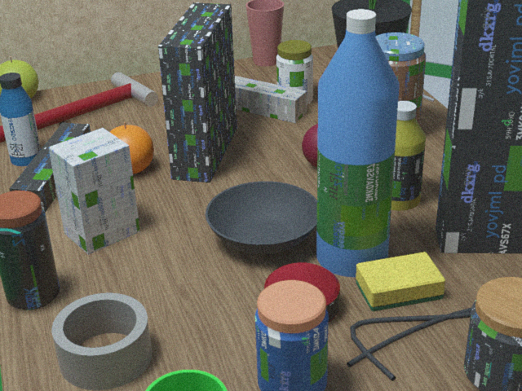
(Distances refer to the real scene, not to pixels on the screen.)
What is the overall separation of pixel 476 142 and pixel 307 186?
0.29 m

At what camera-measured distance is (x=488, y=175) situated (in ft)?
3.18

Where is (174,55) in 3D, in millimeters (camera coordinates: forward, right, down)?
(1093, -113, -184)

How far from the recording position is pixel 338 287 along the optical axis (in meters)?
0.93

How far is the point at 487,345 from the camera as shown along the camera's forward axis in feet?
2.61

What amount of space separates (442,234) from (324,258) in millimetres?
149

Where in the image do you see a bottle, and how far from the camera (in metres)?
(18, 120), 1.206 metres

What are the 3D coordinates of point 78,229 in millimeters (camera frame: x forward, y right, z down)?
(1041, -228, 42)

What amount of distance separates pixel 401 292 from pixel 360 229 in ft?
0.28

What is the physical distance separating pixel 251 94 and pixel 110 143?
38.6cm

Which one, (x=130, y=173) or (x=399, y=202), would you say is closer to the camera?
(x=130, y=173)

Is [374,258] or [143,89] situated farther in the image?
[143,89]

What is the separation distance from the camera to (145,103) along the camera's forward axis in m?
1.40

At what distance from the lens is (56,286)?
0.97 metres

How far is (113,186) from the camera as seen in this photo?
103.0cm

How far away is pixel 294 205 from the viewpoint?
3.583 feet

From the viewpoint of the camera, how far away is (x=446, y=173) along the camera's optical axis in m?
0.99

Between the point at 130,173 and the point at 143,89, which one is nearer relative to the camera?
the point at 130,173
